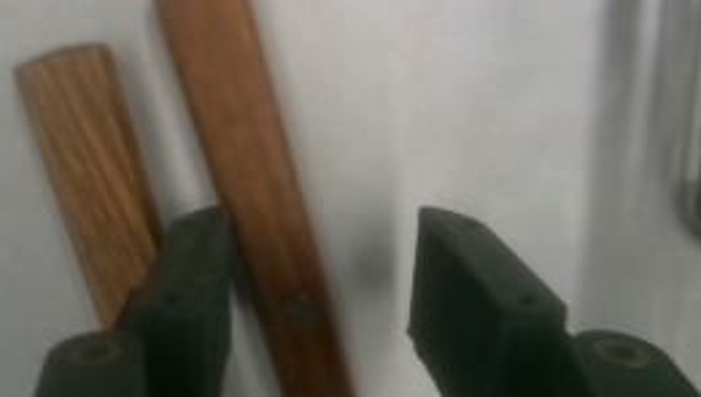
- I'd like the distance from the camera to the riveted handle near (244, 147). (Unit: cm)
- Roughly 11 cm.
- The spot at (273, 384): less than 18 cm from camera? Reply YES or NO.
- YES
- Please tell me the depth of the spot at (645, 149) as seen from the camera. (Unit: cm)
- 13 cm or so.
